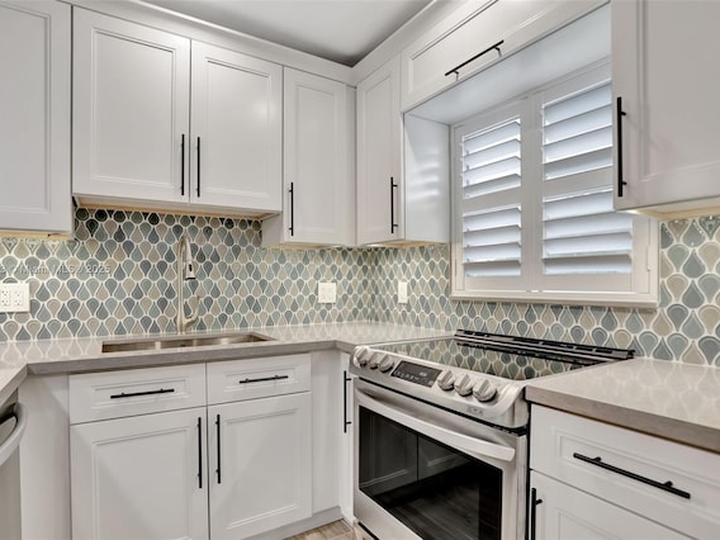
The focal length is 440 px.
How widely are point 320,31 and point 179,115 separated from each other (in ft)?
2.70

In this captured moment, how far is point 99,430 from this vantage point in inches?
61.5

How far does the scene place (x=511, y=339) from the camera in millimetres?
1897

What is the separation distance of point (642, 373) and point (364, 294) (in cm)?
172

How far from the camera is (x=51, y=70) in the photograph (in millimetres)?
1698

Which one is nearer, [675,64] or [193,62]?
[675,64]

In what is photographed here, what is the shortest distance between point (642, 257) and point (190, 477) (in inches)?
72.7

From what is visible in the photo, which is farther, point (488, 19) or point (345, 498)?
point (345, 498)

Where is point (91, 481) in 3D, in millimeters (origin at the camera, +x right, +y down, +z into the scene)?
(-959, 755, 1553)

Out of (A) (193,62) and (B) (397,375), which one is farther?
(A) (193,62)

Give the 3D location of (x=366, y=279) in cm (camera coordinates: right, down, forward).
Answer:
(4, 6, 281)

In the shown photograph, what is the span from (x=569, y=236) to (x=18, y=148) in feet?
6.99

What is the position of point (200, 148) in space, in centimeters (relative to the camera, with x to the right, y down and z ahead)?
(-73, -55, 200)

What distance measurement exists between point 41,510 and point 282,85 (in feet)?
6.62

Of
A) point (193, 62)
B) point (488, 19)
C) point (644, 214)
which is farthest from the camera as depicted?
point (193, 62)

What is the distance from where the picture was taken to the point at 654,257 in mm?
1456

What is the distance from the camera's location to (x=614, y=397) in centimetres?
101

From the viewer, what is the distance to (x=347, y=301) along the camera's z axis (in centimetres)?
274

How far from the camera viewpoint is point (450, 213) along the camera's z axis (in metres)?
2.23

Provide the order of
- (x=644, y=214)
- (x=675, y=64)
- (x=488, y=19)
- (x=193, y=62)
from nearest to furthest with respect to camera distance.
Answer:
(x=675, y=64)
(x=644, y=214)
(x=488, y=19)
(x=193, y=62)

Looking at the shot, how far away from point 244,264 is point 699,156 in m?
1.99

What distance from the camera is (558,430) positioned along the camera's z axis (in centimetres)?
109

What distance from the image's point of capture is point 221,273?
92.1 inches
